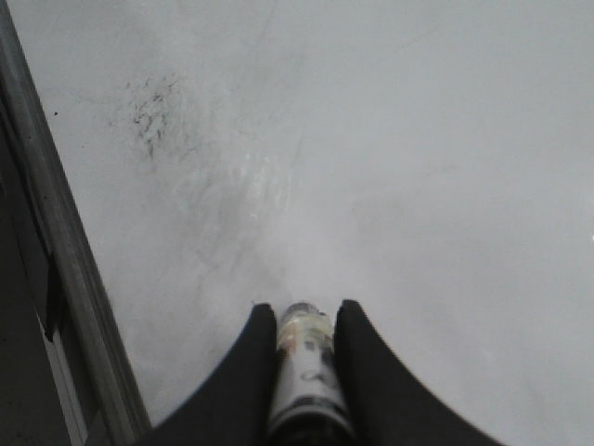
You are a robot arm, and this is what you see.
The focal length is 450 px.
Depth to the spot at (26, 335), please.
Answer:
approx. 1.036 m
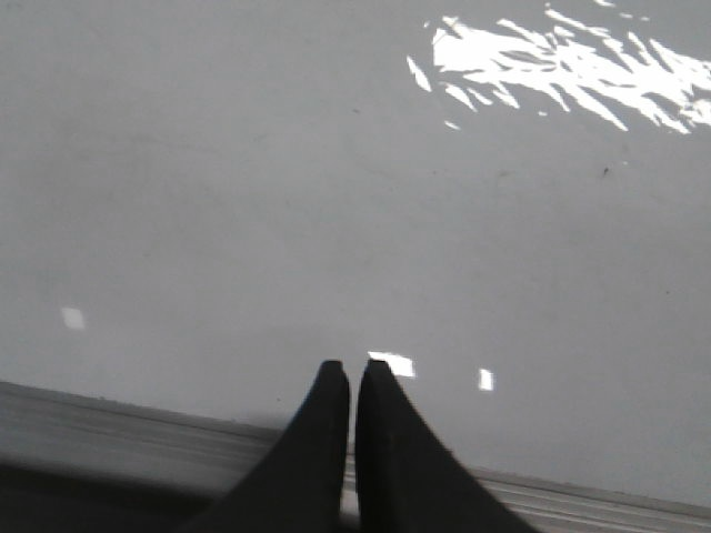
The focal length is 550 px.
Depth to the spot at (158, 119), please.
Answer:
approx. 0.168 m
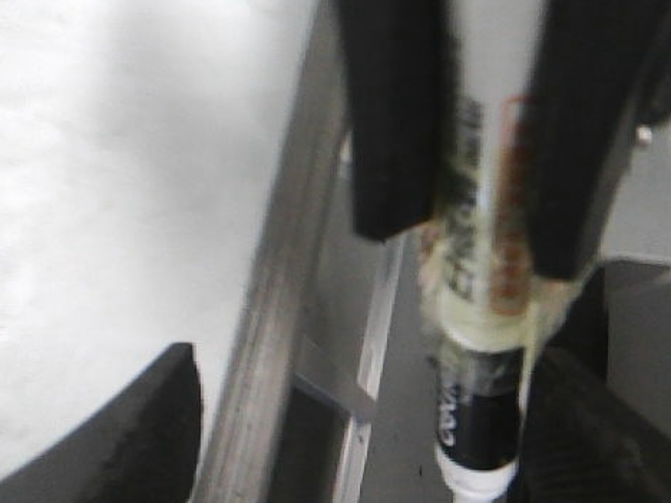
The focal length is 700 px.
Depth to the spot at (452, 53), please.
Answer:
approx. 0.078 m
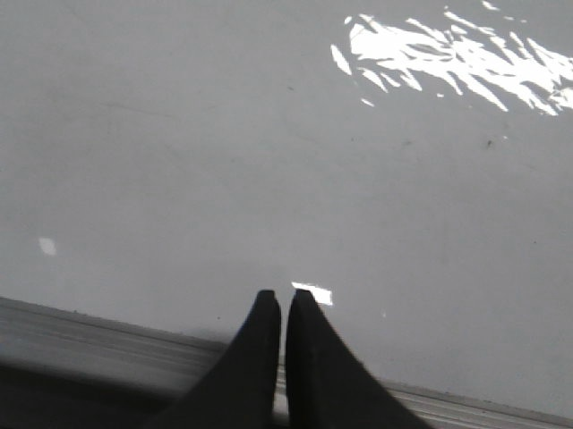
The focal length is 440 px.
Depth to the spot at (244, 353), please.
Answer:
approx. 0.081 m
